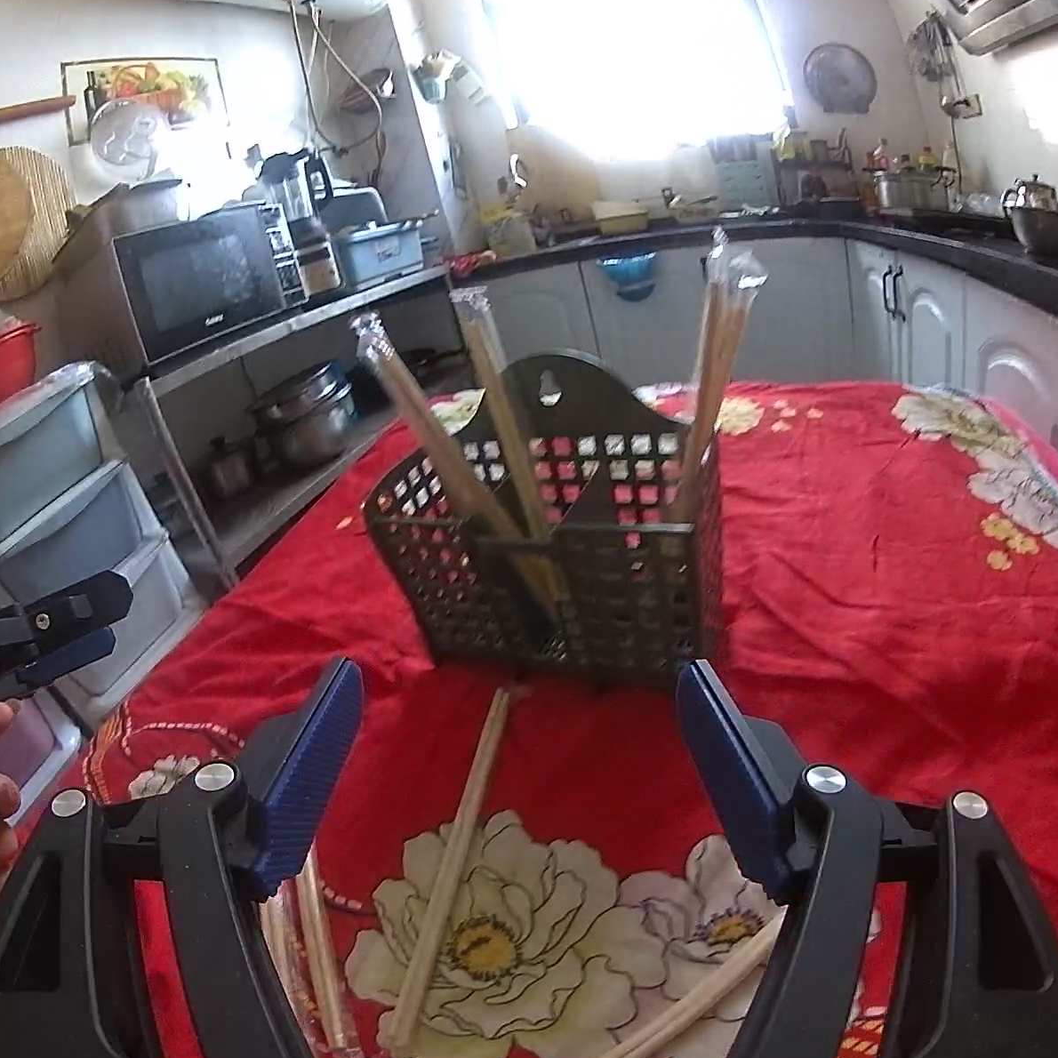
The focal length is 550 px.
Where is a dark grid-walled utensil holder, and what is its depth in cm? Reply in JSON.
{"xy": [640, 606], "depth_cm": 24.1}
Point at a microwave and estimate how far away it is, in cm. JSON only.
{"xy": [147, 297], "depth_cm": 74.3}
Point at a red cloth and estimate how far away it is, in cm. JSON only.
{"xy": [932, 635], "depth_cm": 22.3}
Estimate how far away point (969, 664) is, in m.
0.196
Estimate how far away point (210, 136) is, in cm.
110.2
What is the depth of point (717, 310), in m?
0.223
